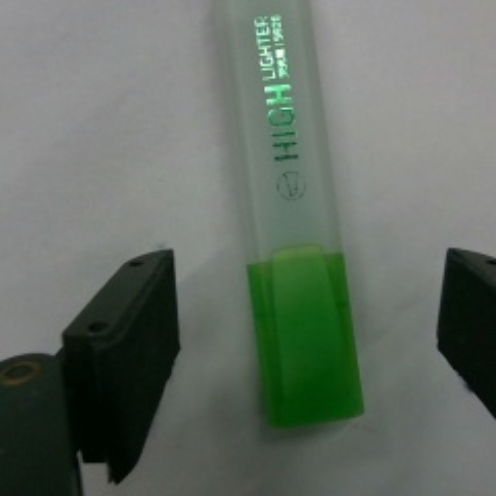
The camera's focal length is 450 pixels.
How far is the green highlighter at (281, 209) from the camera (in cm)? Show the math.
True span ≈ 2.2 cm
Endpoints: (250, 214), (334, 203)
Apparent span = √((334 − 250)² + (214 − 203)²) = 85 px
Depth = focal length × true span ÷ apparent span = 450 × 2.2 ÷ 85 = 11.6 cm
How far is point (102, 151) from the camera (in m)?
0.12
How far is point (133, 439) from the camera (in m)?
0.07
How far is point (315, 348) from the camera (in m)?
0.11
